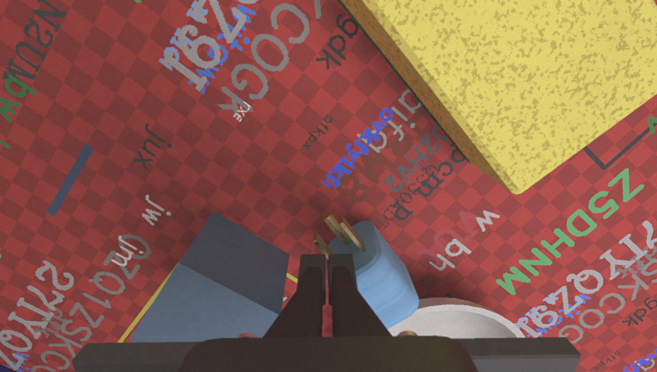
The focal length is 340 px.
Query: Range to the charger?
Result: 12.3 cm
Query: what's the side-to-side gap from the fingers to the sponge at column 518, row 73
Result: Right by 5.4 cm
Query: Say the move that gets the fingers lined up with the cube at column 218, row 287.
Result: Left by 3.8 cm, then down by 0.4 cm
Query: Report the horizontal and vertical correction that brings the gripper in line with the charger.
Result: Right by 1.7 cm, then down by 0.1 cm
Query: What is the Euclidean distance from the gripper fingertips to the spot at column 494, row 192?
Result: 8.4 cm
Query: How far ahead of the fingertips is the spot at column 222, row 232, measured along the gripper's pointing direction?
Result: 1.9 cm
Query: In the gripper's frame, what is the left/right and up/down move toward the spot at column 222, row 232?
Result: Left by 4.4 cm, then up by 0.3 cm
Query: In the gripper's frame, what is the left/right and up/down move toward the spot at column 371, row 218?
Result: Right by 2.1 cm, then up by 0.3 cm
